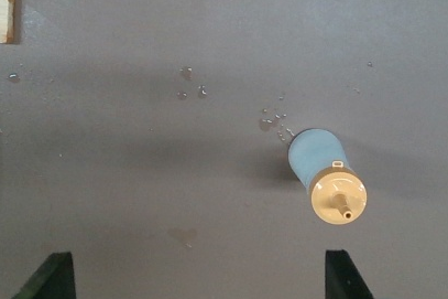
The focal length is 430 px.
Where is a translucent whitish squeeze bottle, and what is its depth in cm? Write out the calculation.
Pixel: (335, 188)
Edges: (306, 187), (348, 165)
Span in pixels = √((348 - 306)² + (187 - 165)²) = 47 px
True span ≈ 4.6 cm
Distance = focal length · true span / span in pixels = 430 · 4.6 / 47 = 42.1 cm
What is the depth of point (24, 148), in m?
0.584
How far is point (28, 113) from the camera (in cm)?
57.6
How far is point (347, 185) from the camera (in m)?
0.403
